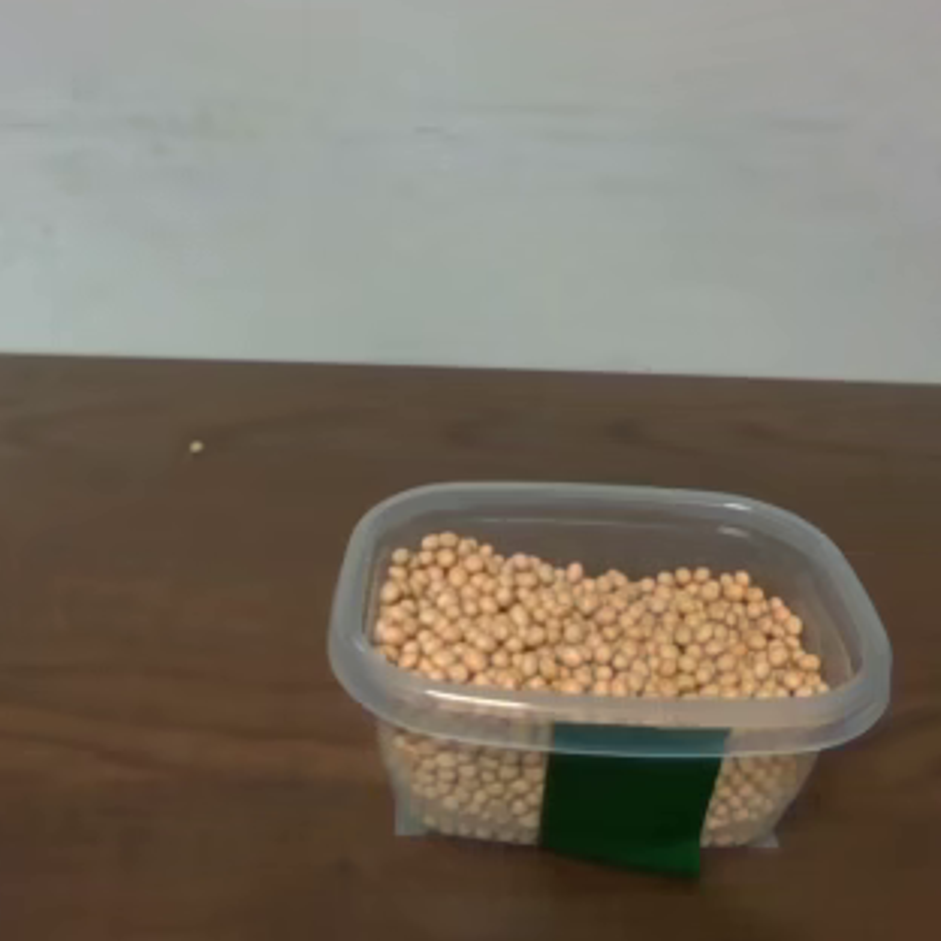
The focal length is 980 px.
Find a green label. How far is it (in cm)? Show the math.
Pixel: (628, 776)
Endpoints: (548, 783), (706, 803)
Size in pixels = sqrt((706 - 548)^2 + (803 - 783)^2) = 159 px
True size: about 4.5 cm
Depth = focal length * true size / size in pixels = 980 * 4.5 / 159 = 27.7 cm
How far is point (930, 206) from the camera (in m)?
0.574
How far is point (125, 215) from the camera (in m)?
0.574
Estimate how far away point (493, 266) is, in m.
0.592
